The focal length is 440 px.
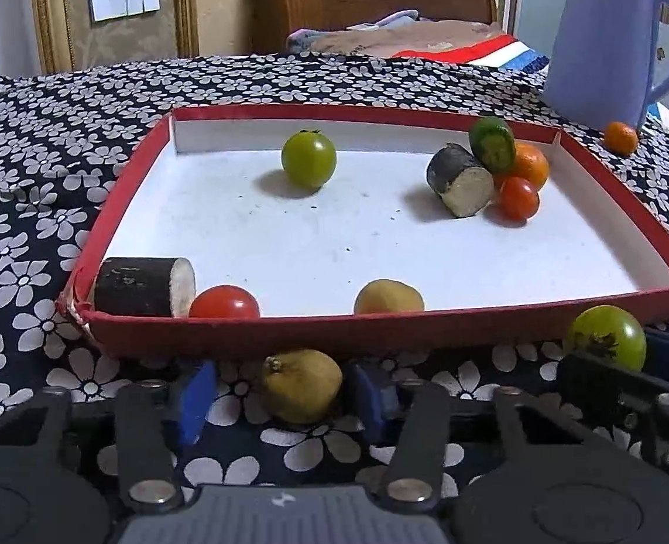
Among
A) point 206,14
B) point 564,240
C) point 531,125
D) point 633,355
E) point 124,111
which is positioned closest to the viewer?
point 633,355

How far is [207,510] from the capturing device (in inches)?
2.18

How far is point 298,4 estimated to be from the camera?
1.075 meters

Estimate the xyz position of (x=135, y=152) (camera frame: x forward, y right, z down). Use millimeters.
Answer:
(226, -113, -69)

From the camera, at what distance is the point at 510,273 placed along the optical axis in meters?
0.225

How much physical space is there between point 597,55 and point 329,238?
46.6cm

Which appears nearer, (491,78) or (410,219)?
(410,219)

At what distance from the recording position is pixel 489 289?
8.45 inches

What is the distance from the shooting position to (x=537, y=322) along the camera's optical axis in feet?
0.557

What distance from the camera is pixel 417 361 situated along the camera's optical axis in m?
0.178

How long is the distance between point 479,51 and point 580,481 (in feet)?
5.256

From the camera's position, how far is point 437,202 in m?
0.271

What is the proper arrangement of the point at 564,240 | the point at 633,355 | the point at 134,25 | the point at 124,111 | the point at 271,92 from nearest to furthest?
the point at 633,355 → the point at 564,240 → the point at 124,111 → the point at 271,92 → the point at 134,25

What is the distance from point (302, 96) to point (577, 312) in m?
0.352

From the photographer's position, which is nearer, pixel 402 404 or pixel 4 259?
pixel 402 404

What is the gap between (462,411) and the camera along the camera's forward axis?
0.095 m

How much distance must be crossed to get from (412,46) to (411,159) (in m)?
1.004

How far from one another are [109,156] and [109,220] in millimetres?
147

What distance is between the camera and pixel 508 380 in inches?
6.86

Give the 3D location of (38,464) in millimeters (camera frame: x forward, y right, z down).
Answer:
(56, -49, 34)

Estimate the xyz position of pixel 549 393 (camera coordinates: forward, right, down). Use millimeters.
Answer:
(167, 94, 52)

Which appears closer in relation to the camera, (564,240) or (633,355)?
(633,355)

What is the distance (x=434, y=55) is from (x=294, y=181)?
108.1 cm
